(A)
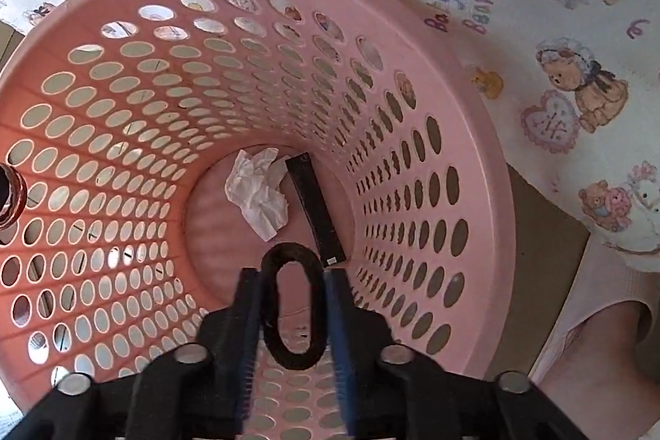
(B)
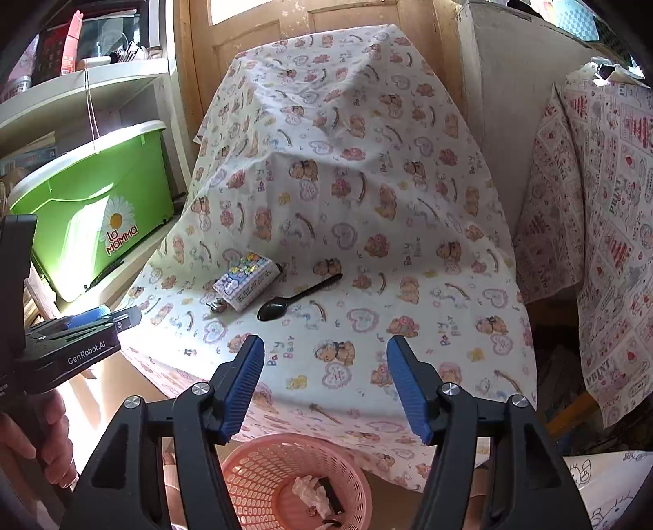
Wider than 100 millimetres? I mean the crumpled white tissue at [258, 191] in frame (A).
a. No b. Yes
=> a
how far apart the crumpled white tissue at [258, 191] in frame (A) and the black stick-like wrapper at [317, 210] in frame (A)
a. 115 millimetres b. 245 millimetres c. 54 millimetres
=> c
